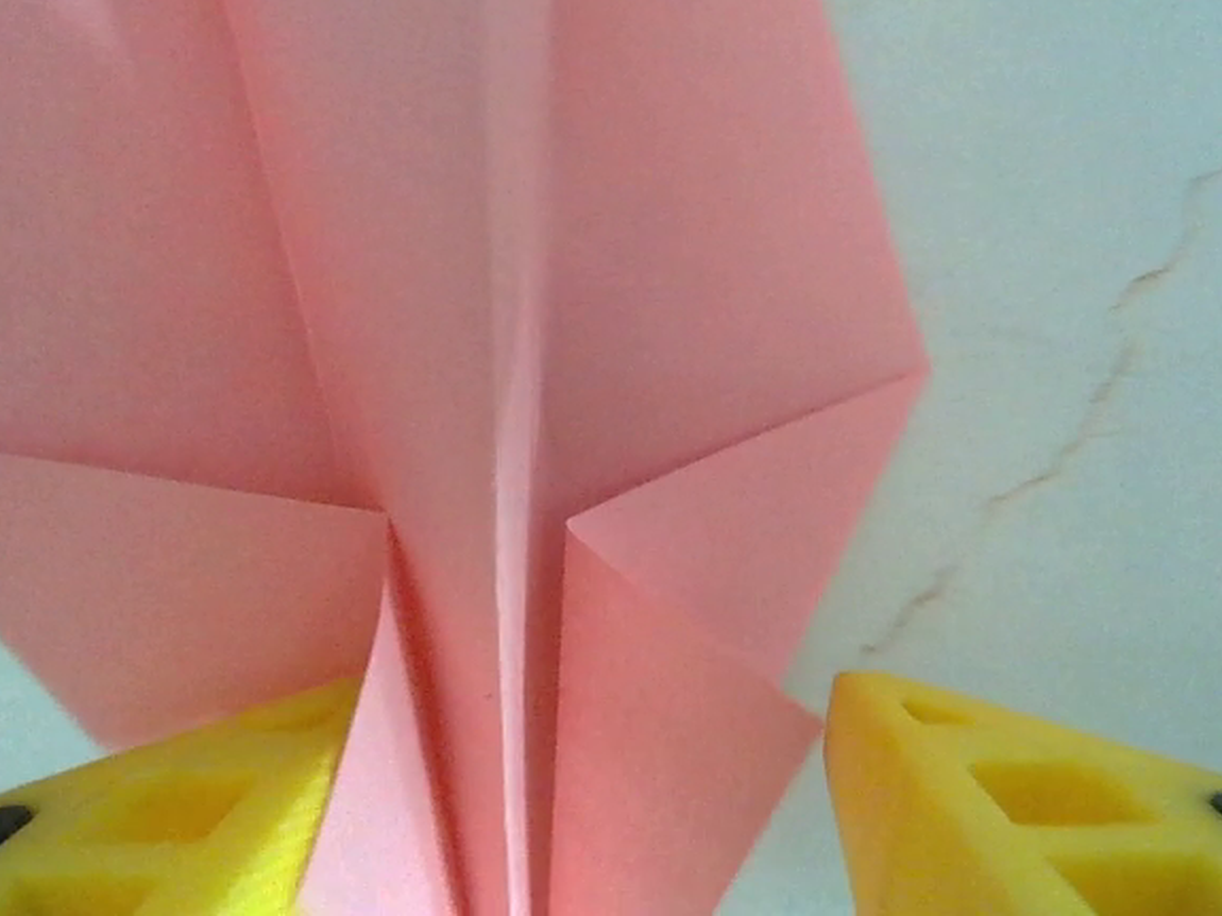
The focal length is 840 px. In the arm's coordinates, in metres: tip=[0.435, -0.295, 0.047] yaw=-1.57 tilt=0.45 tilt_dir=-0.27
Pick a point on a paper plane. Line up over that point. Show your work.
Paper plane: at (517, 321)
Going straight down, the gripper lands at: (598, 663)
Offset right in the picture ≈ -0.010 m
Offset up in the picture ≈ 0.046 m
Picture right, in the arm's axes = (cos(yaw), sin(yaw)) = (cos(-1.57), sin(-1.57)) = (0.001, -1.000)
Picture up, in the arm's axes = (-sin(yaw), cos(yaw)) = (1.000, 0.001)
Move = offset right · picture right + offset up · picture up = -0.010 · (0.001, -1.000) + 0.046 · (1.000, 0.001) = (0.046, 0.010) m
Target = tip + move = (0.435, -0.295) + (0.046, 0.010) = (0.481, -0.285) m
Distance to move = √(0.046² + 0.010²) = 0.047 m
Lined up already (within 0.02 m)? 0.047 ≥ 0.02, so no
